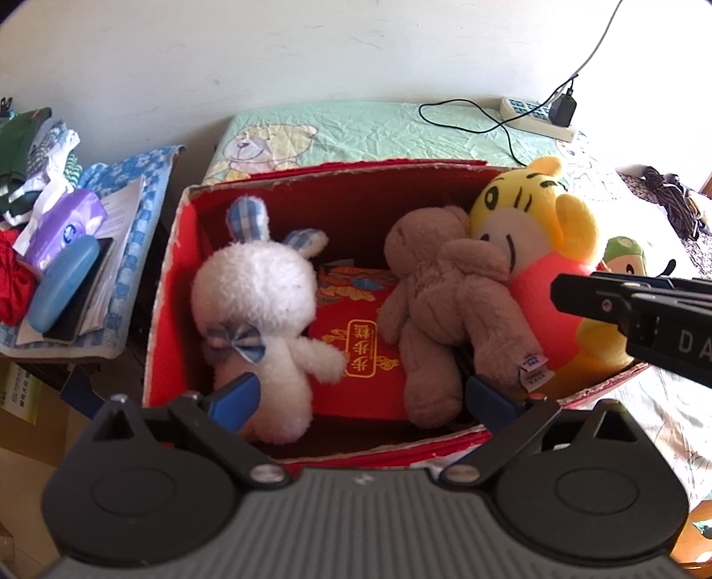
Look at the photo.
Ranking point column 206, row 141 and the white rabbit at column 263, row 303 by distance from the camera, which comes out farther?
Between point column 206, row 141 and the white rabbit at column 263, row 303, the more distant from the lens is point column 206, row 141.
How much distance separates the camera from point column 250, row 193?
The depth of point column 250, row 193 is 0.225 metres.
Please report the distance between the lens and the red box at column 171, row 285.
Relative to the camera, the red box at column 171, row 285 sits at a depth of 0.175 metres.
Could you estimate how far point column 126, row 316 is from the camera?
The camera's distance to point column 126, row 316 comes out to 0.326 metres.
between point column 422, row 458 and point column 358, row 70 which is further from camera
Depth comparison of point column 422, row 458 and point column 358, row 70: the farther is point column 358, row 70.
